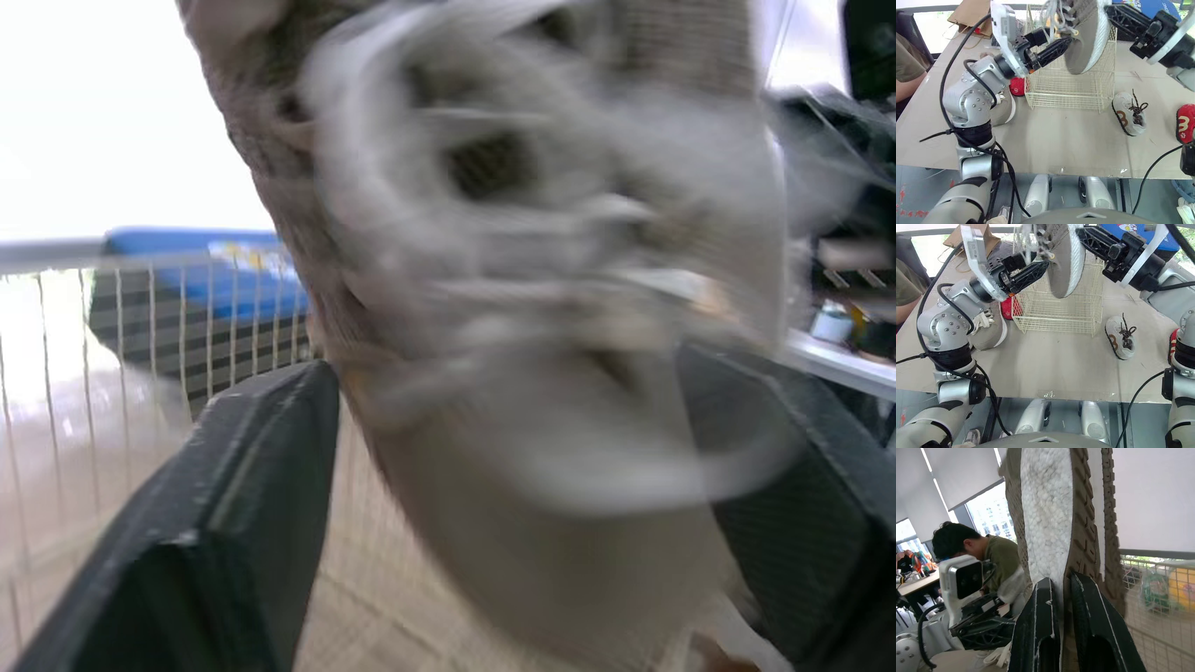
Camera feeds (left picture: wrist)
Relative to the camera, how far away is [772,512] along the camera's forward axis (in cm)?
7.4

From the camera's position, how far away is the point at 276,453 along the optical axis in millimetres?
69

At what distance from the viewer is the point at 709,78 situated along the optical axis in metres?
0.101

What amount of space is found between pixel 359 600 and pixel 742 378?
1.228ft

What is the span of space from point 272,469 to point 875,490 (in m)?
0.069

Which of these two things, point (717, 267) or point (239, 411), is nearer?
point (239, 411)

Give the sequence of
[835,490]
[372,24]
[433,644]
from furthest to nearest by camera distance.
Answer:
[433,644] → [372,24] → [835,490]

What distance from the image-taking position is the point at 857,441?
64mm

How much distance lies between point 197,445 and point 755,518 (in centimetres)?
7.7

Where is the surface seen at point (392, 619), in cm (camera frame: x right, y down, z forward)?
(-4.1, 19.8, 37.8)

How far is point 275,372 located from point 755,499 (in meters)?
0.074

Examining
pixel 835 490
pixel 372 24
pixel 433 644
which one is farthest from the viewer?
pixel 433 644

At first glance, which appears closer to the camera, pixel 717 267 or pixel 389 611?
pixel 717 267

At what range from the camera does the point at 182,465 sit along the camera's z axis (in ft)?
0.207

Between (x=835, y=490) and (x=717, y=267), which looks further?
(x=717, y=267)

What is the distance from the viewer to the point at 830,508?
63mm

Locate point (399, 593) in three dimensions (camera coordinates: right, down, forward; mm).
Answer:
(-38, 189, 399)

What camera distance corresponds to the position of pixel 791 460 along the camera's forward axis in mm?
69

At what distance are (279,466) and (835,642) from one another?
7.1 cm

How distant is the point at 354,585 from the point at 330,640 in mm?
49

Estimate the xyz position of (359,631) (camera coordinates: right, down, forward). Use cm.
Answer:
(-6.2, 19.8, 36.3)

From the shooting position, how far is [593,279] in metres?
0.099

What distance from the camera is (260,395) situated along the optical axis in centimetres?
7.6
